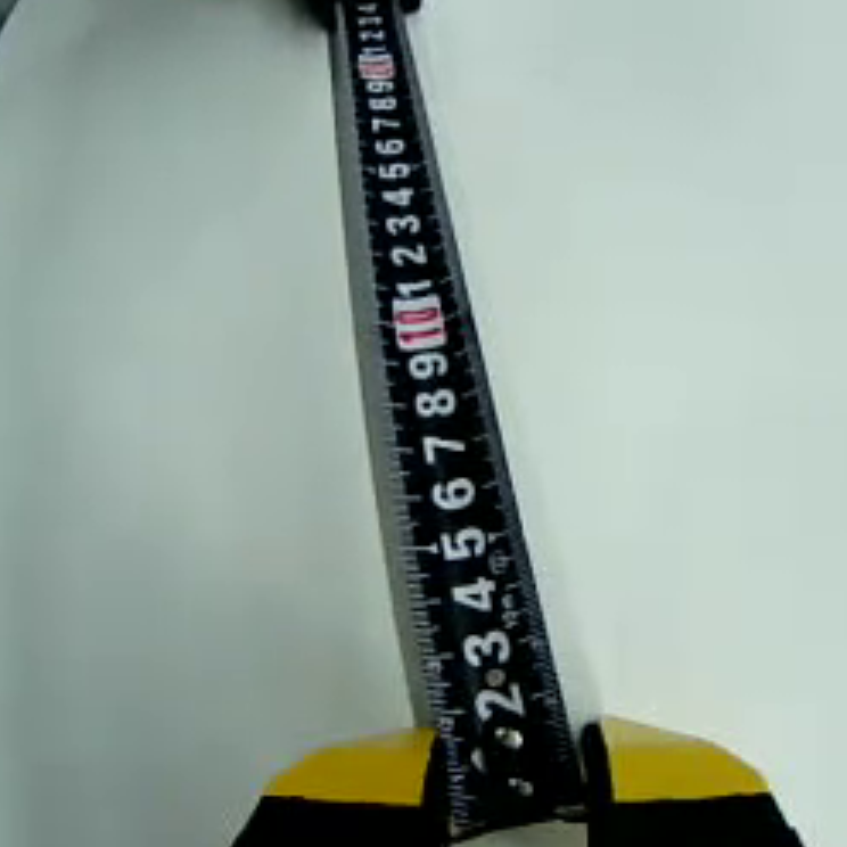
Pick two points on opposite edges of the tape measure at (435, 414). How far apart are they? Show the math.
Actual span ≈ 2.6 cm
Endpoints: (371, 430), (491, 401)
Apparent span = √((491 − 371)² + (430 − 401)²) = 123 px
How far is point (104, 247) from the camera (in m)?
0.19
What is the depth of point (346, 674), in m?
0.13
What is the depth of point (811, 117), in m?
0.20
